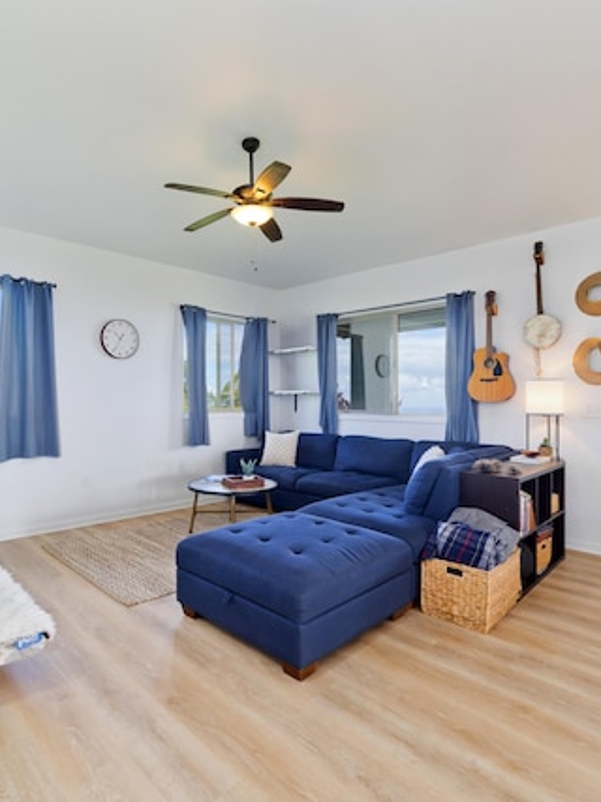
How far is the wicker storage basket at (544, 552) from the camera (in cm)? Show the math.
Edge pixels: (543, 529), (543, 573)
True size ≈ 31.1 cm
Size in the image = 573 - 529 = 44 px
Focal length ≈ 490 px
Distance = focal length × true size / size in the image = 490 × 31.1 / 44 = 346.3 cm
